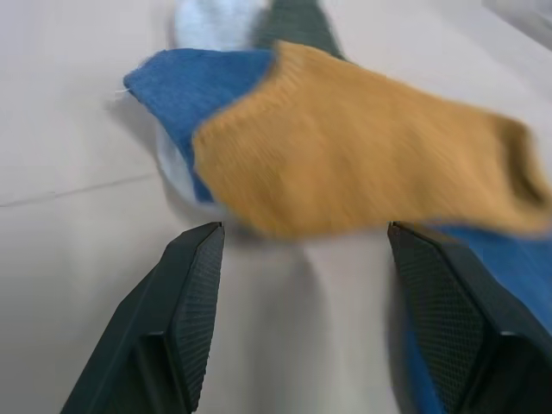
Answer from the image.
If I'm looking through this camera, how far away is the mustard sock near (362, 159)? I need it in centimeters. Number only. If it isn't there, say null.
14.1
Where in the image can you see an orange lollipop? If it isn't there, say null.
null
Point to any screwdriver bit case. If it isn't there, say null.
null
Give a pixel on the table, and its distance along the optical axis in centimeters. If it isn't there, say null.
(69, 173), 13.8 centimetres
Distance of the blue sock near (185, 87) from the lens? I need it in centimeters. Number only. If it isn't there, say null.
15.3
